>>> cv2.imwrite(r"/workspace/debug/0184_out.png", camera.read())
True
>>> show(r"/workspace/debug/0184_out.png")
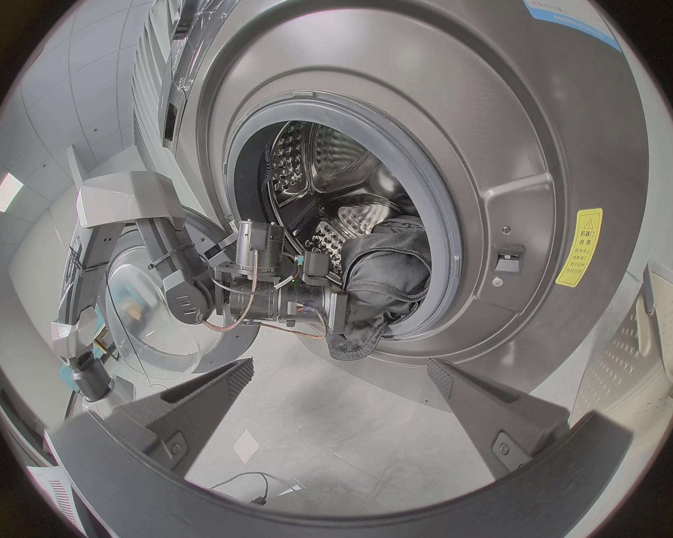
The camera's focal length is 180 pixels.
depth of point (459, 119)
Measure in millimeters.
68 mm

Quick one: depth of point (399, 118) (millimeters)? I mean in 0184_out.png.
85 mm

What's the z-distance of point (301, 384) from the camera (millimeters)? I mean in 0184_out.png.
569 mm

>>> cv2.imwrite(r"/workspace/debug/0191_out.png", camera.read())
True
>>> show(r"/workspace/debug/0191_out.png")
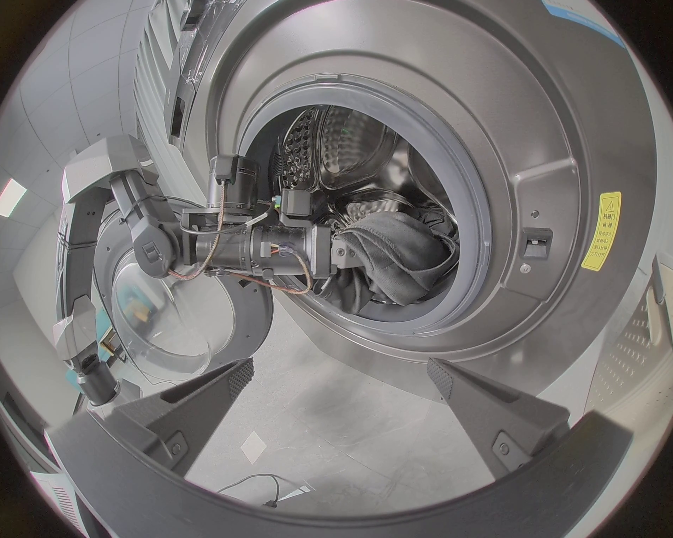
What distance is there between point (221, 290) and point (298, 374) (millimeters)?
463 mm

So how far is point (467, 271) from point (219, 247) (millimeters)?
221 mm

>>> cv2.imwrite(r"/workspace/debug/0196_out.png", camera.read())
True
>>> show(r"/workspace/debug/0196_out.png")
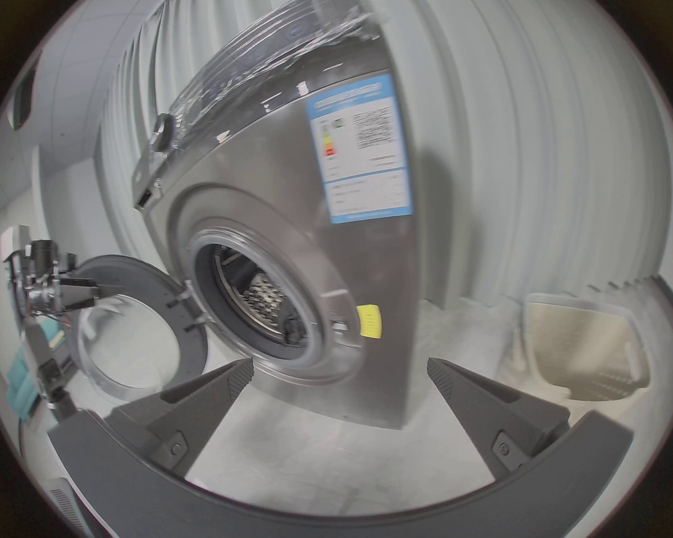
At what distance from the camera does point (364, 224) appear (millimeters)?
155 mm

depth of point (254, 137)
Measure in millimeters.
140 mm

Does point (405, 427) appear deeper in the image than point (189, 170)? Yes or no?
yes

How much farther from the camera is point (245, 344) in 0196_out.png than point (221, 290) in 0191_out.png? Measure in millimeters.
84 mm

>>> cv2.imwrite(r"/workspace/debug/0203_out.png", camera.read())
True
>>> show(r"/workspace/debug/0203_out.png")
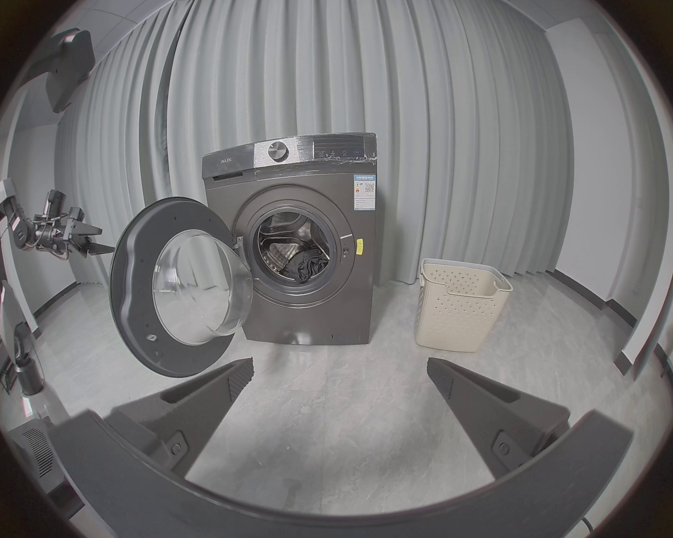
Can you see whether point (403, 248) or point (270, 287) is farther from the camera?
point (403, 248)

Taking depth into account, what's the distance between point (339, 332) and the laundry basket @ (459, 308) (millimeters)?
509 mm

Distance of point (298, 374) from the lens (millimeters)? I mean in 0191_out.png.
619 mm

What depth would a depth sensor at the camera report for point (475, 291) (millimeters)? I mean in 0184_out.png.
126 mm

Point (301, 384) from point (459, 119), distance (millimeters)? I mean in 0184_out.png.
718 mm

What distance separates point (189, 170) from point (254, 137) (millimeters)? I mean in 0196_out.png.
124 mm

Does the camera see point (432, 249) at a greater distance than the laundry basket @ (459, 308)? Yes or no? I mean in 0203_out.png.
yes

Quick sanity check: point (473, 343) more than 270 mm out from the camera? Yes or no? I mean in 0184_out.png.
no

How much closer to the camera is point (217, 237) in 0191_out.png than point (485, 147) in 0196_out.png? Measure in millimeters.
304 mm

